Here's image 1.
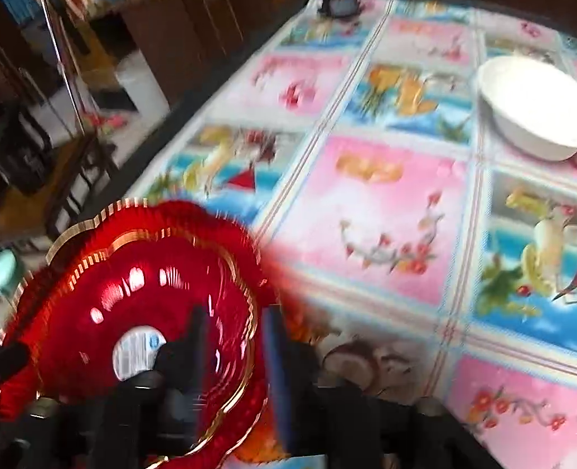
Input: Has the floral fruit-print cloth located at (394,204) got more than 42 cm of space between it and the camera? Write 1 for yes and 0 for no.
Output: 0
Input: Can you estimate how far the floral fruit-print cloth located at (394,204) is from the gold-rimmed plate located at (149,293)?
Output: 18.0 cm
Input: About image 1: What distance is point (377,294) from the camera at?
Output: 19.9 cm
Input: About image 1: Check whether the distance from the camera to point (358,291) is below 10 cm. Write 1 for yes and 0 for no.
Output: 0
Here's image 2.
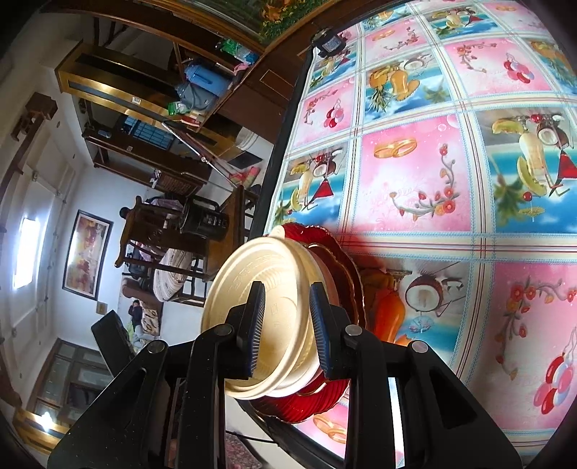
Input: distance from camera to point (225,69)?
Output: 115.4 cm
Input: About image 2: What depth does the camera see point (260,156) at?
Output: 192.3 cm
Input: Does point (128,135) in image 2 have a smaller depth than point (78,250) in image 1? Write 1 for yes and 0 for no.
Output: 0
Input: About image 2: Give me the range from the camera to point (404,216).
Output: 17.8 cm
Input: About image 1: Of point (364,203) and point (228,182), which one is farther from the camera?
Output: point (228,182)
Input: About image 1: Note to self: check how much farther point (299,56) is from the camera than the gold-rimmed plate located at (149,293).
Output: 17.3 cm
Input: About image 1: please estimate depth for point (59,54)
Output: 143.0 cm
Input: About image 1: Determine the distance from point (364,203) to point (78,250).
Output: 21.2 cm
